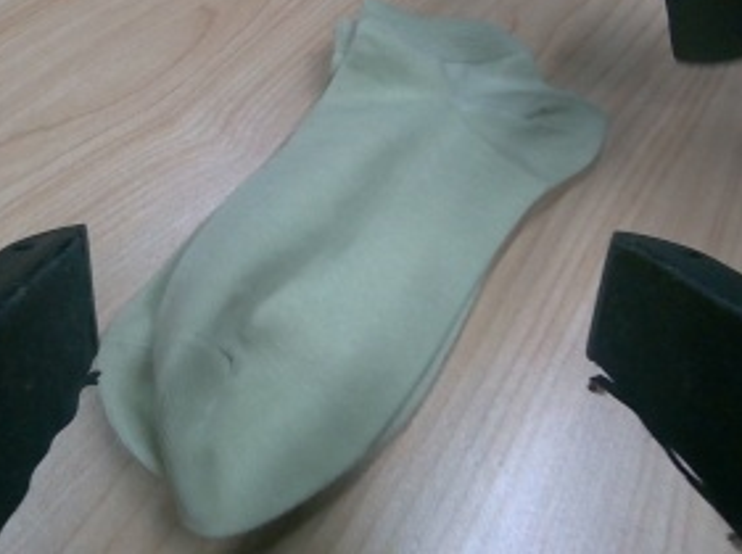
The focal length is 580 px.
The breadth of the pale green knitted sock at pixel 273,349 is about 74 millimetres.
